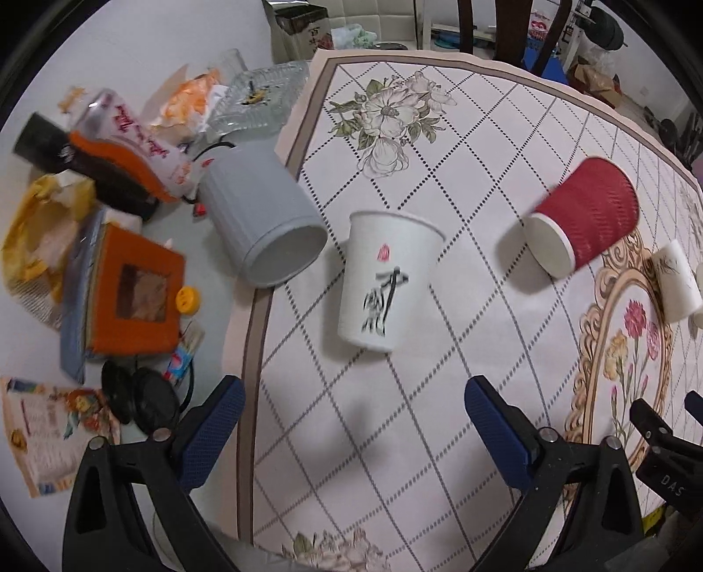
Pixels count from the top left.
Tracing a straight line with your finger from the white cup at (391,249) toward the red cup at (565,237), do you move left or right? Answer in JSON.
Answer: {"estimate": "right"}
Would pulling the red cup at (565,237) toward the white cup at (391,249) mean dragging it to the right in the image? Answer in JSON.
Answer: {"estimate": "no"}
